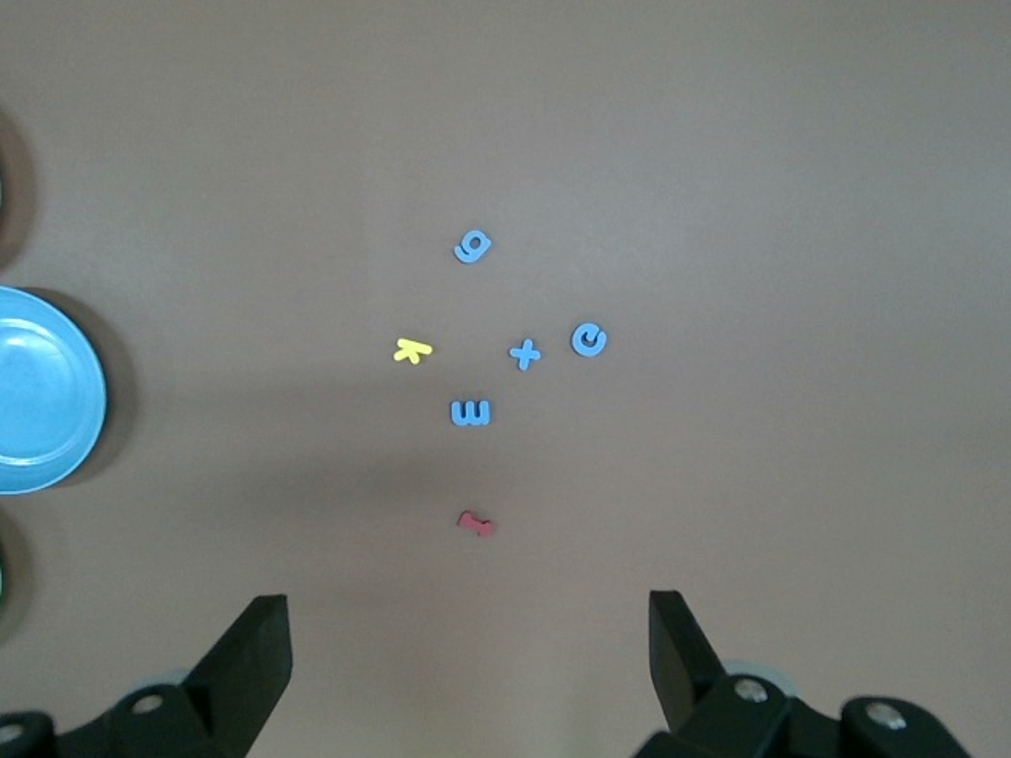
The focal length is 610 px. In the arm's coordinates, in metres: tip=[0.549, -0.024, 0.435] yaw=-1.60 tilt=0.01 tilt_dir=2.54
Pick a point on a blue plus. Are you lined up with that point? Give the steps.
Blue plus: at (525, 354)
Going straight down, the gripper lands at: (495, 387)
Error right in the image ≈ 0.029 m
Error up in the image ≈ 0.032 m
Image right, in the arm's axes = (cos(yaw), sin(yaw)) = (cos(-1.60), sin(-1.60)) = (-0.029, -1.000)
Image up, in the arm's axes = (-sin(yaw), cos(yaw)) = (1.000, -0.029)
Move = error right · image right + error up · image up = 0.029 · (-0.029, -1.000) + 0.032 · (1.000, -0.029) = (0.031, -0.030) m
Goal = tip + move = (0.549, -0.024) + (0.031, -0.030) = (0.580, -0.054) m
Distance to move = √(0.031² + (-0.030)²) = 0.043 m
Lined up (within 0.02 m)? 0.043 ≥ 0.02, so no
